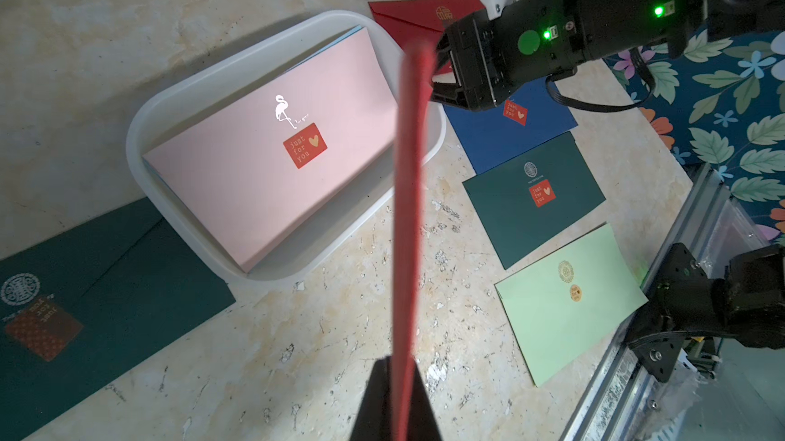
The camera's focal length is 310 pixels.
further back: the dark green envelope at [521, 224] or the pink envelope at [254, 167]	the dark green envelope
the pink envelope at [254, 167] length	21.7 centimetres
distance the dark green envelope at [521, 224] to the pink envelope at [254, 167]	31.2 centimetres
